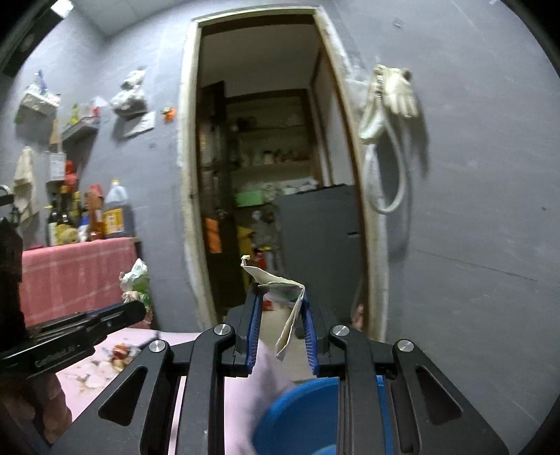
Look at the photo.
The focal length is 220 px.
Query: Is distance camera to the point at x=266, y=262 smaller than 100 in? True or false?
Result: True.
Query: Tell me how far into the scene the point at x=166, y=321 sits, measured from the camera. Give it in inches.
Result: 30.7 in.
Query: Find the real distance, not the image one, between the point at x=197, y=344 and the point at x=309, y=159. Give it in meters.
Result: 2.114 m.
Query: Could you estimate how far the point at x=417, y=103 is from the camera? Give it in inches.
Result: 19.5 in.
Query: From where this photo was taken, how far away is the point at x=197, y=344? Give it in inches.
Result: 2.7 in.
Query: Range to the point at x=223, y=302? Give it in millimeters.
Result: 1631 mm.
